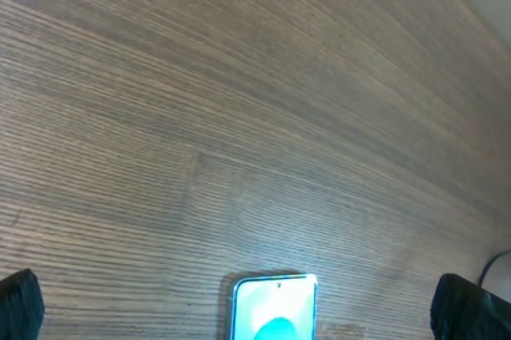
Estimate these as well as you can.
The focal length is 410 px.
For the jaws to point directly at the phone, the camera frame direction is down.
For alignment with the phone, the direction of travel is right.
